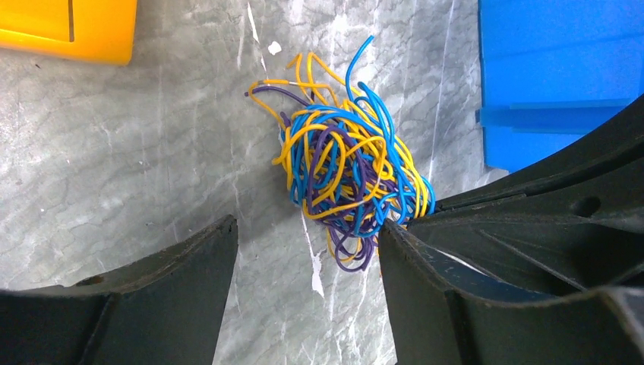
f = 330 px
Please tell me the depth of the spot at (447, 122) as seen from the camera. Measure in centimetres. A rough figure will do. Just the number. 26
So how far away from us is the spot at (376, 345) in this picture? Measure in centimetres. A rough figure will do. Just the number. 25
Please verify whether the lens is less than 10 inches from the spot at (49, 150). Yes.
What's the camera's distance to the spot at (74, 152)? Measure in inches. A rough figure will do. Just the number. 5
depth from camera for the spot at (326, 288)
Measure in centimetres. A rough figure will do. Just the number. 21
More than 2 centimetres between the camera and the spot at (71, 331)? Yes.
